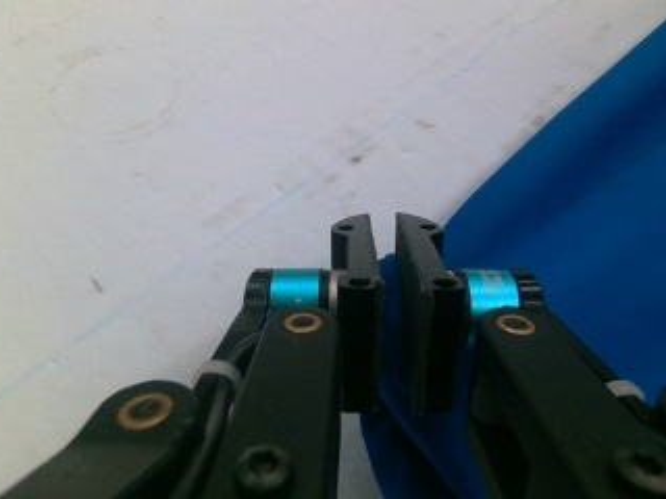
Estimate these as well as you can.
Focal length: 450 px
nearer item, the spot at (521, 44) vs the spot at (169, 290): the spot at (169, 290)
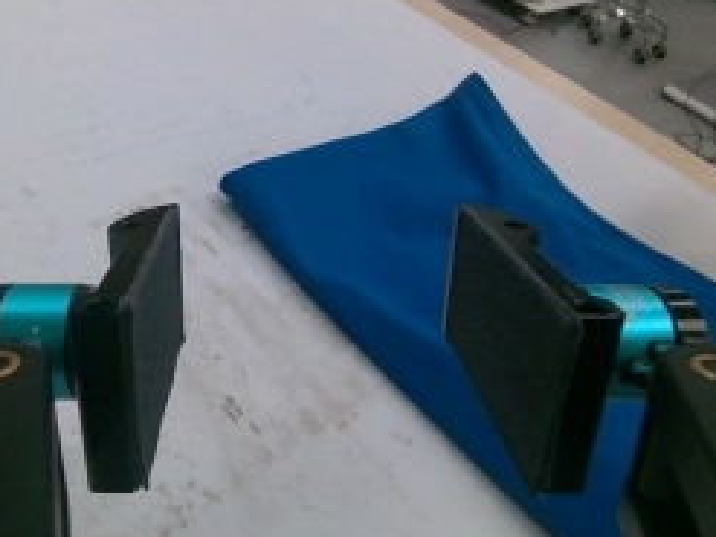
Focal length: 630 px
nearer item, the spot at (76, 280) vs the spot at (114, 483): the spot at (114, 483)
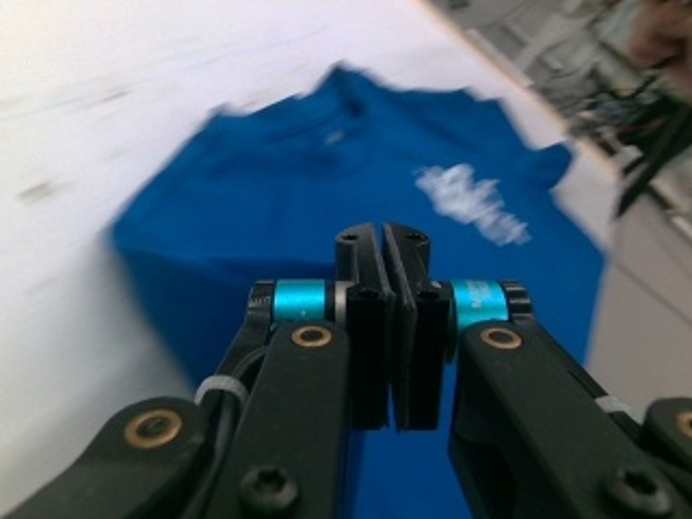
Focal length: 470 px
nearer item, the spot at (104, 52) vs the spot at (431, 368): the spot at (431, 368)
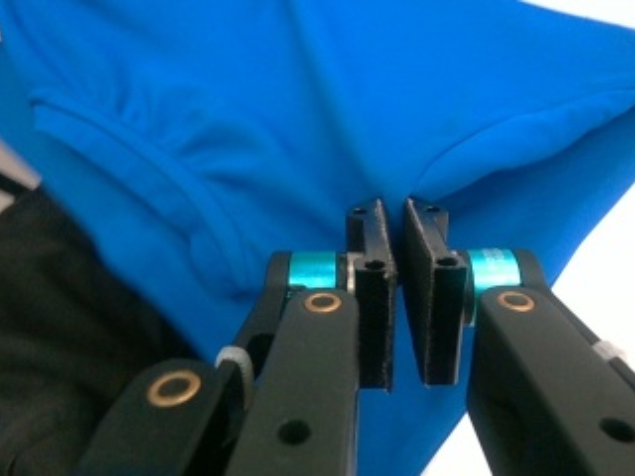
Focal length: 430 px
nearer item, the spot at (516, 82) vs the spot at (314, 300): the spot at (314, 300)
